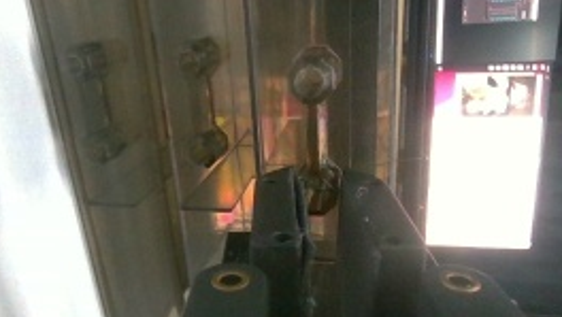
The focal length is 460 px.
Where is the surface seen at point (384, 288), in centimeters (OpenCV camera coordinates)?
(1.7, 2.1, 7.5)

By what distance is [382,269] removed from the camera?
74 mm

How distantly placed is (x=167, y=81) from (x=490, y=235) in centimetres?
193.1

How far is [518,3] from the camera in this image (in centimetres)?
149.3

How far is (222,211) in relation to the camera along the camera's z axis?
5.36 inches

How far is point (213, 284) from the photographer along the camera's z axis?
6.8 cm

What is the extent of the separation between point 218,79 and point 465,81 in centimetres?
164.6

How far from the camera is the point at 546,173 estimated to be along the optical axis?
1895 millimetres

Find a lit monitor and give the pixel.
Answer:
[488, 154]

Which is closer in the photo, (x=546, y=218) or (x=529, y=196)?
(x=529, y=196)

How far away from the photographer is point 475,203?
177.9 centimetres

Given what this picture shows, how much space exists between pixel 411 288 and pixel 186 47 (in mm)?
89

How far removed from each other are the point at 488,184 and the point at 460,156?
163 millimetres

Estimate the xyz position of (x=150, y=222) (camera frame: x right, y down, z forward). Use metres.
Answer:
(-0.044, 0.021, 0.153)

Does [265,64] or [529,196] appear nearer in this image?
[265,64]

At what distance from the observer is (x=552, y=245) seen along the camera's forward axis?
201.2 centimetres

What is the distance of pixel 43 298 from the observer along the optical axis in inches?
5.63

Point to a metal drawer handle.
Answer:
(313,75)
